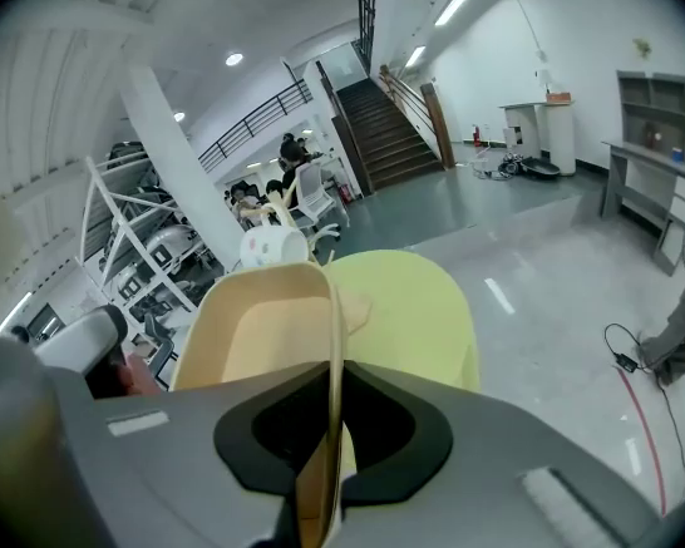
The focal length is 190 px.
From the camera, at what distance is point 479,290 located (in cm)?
101.5

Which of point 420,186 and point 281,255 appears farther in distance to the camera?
point 420,186

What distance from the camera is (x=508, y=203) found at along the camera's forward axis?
1217 mm

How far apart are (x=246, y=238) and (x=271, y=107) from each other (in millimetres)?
7550

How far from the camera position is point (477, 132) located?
2.673 m

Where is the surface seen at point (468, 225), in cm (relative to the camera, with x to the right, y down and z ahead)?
(96.8, -37.2, 126.8)

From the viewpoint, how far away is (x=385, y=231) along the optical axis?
1741 mm

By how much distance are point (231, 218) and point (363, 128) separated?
3.657 m

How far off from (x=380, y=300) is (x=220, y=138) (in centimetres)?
842.4

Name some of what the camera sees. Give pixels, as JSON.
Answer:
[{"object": "container", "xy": [259, 331]}]

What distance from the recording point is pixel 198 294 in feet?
4.424

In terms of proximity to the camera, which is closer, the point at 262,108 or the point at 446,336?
the point at 446,336

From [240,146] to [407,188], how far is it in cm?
665.8

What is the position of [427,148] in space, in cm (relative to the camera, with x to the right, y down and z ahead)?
(140.8, -207.4, 262.7)

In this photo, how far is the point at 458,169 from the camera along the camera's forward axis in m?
2.184

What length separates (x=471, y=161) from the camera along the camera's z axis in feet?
7.445

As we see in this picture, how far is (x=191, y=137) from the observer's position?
5073 millimetres

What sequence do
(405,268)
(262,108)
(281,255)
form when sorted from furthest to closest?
(262,108) > (405,268) > (281,255)
